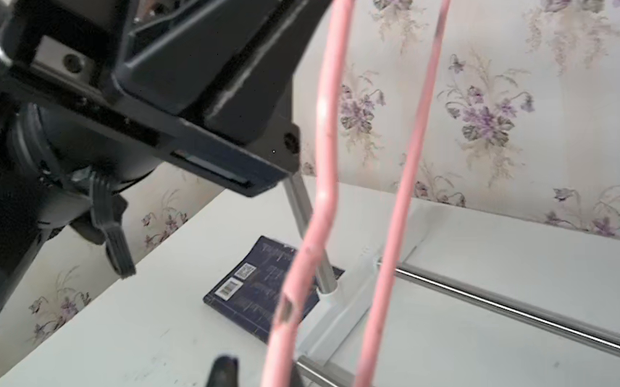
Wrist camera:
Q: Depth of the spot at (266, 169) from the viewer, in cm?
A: 16.2 cm
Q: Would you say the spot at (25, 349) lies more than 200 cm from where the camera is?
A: no
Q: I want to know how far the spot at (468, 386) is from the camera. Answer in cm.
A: 52.8 cm
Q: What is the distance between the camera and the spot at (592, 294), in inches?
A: 22.7 in
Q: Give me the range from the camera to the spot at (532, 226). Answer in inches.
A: 26.7 in
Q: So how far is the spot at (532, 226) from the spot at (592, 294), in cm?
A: 11.8 cm
